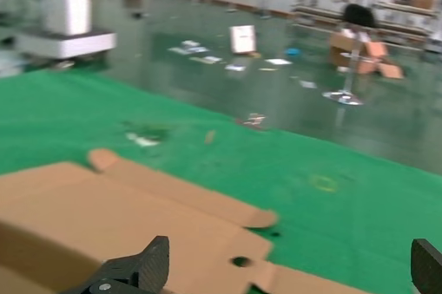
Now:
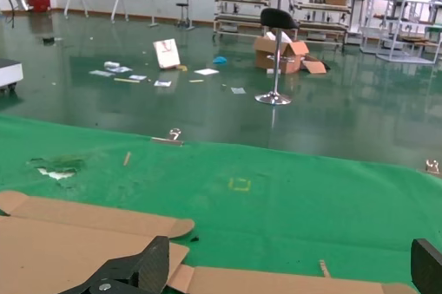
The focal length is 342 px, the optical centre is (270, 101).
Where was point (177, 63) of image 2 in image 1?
[252, 50]
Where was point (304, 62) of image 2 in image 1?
[379, 64]
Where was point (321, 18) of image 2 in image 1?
[402, 20]
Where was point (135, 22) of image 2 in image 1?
[215, 6]
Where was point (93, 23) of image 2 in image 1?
[177, 3]
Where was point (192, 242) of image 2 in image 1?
[273, 237]
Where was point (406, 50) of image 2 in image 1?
out of view
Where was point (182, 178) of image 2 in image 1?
[263, 166]
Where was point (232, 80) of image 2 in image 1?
[301, 73]
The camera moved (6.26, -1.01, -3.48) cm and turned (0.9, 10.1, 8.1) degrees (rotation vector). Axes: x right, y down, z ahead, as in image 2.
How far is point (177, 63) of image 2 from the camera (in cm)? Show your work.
Same point in image 1: (252, 50)
Lens distortion: small
Without the rotation = (252, 50) rotated by (-0.9, -10.1, -8.1) degrees = (184, 62)
Disparity in x = 184 − 177 = 7 px, too small to triangulate
Depth ≈ 388.1 cm
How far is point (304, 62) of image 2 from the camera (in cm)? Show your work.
Same point in image 1: (379, 64)
Lens distortion: small
Without the rotation = (379, 64) rotated by (-0.9, -10.1, -8.1) degrees = (310, 60)
Disparity in x = 310 − 304 = 6 px, too small to triangulate
Depth ≈ 400.2 cm
